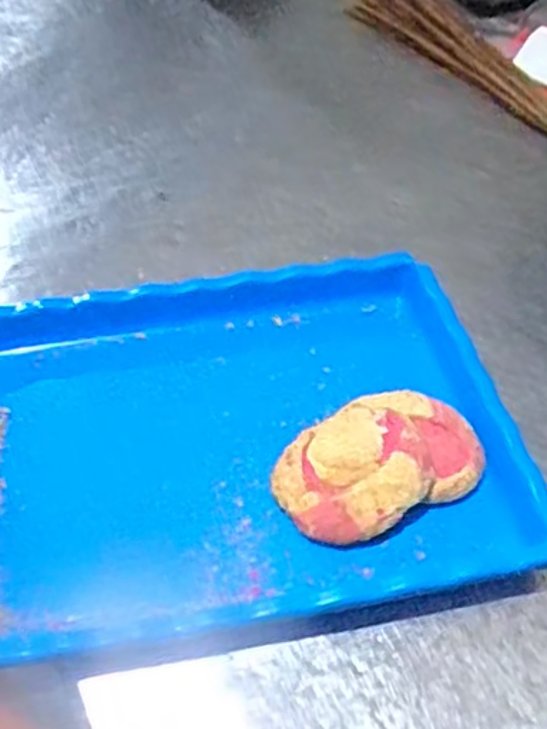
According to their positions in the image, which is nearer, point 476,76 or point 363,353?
point 363,353

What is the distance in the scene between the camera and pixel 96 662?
0.441 meters

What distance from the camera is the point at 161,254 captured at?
0.684 meters

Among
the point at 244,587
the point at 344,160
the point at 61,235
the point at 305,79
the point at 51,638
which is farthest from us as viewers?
the point at 305,79

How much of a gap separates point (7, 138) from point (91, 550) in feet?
1.605

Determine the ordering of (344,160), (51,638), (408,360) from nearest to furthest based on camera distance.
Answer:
(51,638) → (408,360) → (344,160)

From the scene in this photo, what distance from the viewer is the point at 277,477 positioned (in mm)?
525

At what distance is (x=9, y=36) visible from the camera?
0.950 m

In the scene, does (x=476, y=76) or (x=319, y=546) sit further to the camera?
(x=476, y=76)

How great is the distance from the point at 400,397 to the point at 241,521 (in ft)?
0.490

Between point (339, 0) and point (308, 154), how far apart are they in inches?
11.59

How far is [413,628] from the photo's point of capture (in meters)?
0.486

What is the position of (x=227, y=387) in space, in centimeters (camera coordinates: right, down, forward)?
(-3.5, 1.8, 60.2)

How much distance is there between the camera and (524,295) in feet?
2.211

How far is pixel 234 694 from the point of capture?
1.495 feet

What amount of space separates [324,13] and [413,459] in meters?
0.663

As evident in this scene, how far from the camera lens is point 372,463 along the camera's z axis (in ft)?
1.694

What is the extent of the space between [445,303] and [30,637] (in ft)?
1.225

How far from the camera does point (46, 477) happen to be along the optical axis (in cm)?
54.0

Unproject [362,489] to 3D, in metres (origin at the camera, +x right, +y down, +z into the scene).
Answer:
(0.056, 0.079, 0.509)

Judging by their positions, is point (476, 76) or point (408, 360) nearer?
point (408, 360)

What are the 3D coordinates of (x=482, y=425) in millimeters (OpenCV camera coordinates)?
(143, 42, 556)

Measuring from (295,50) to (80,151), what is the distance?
0.311 metres
